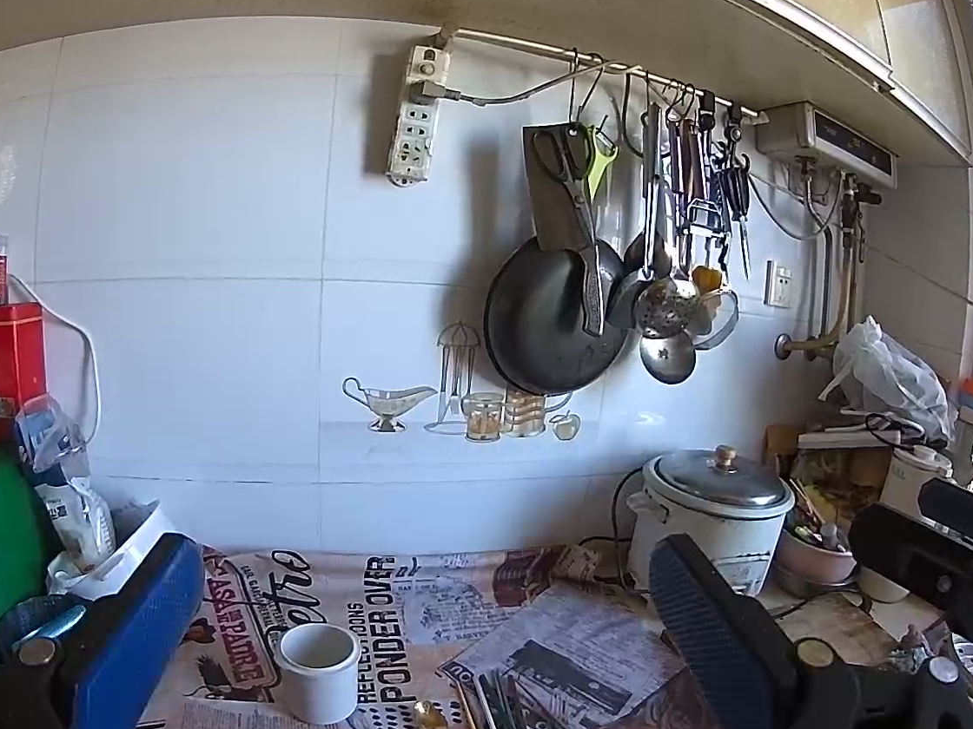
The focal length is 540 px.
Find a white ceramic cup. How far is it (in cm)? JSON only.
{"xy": [321, 672], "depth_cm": 48.2}
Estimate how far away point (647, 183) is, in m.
0.678
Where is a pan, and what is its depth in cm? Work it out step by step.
Pixel: (539, 347)
Opposite edges: (487, 350), (583, 299)
Size in pixels = √((583 − 487)² + (350 − 299)²) = 109 px
Physical size ≈ 15.0 cm
Depth = focal length × physical size / size in pixels = 540 × 15.0 / 109 = 74.3 cm
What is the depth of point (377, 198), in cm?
69.7
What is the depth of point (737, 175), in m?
0.700
